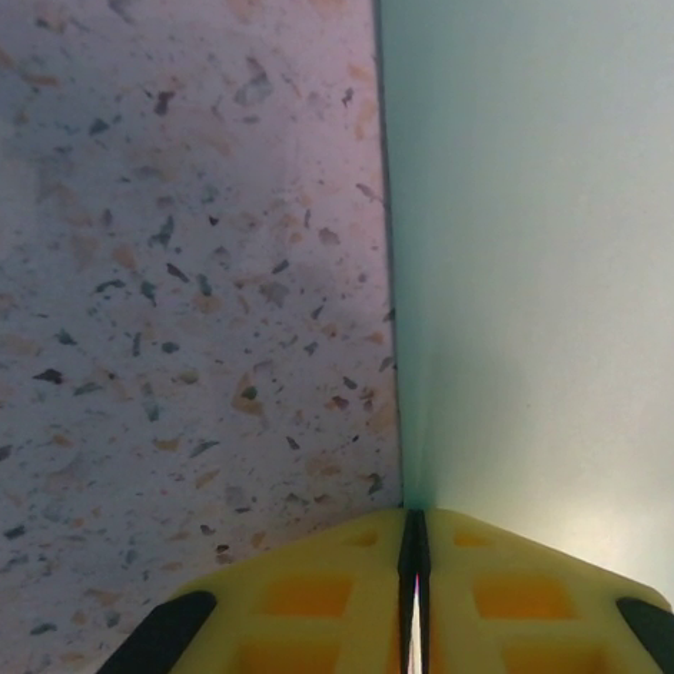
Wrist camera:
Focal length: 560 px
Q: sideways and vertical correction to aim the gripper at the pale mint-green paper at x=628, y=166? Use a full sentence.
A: Lining the jaws up with the pale mint-green paper requires a translation of 33 millimetres right and 56 millimetres up.
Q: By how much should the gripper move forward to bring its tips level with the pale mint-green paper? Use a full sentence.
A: The pale mint-green paper lies ahead of the gripper tips, along the gripper axis, by 22 millimetres.
